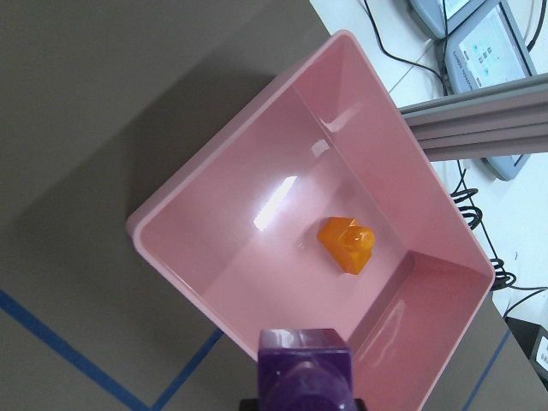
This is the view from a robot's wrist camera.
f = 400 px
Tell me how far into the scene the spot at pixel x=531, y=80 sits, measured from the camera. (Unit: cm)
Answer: 32.6 cm from the camera.
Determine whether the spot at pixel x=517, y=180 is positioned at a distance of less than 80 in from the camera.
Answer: Yes
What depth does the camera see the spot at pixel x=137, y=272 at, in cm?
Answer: It's about 34.8 cm away.
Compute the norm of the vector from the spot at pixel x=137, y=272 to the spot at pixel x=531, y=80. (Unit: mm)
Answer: It's about 369 mm.
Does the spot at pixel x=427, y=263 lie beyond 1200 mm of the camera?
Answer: No
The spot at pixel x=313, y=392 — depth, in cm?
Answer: About 12.1 cm.
